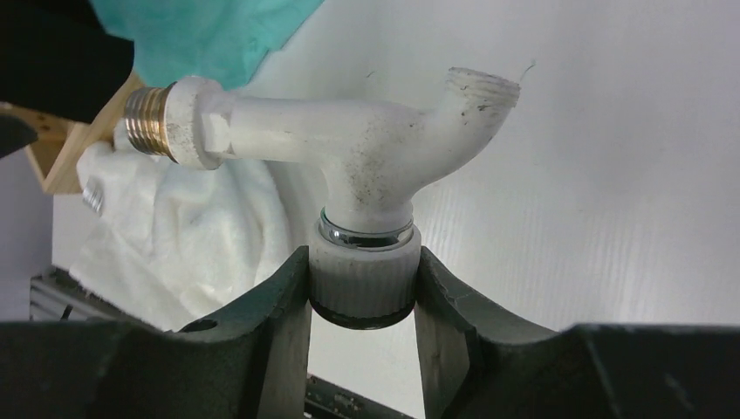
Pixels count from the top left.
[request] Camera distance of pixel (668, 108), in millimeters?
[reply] 245 millimeters
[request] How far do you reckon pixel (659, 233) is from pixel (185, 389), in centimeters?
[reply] 29.7 centimeters
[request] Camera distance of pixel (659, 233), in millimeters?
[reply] 249 millimeters
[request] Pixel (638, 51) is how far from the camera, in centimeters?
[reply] 25.1 centimeters
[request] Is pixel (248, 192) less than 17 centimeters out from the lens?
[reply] no
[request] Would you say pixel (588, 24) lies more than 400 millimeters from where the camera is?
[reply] no
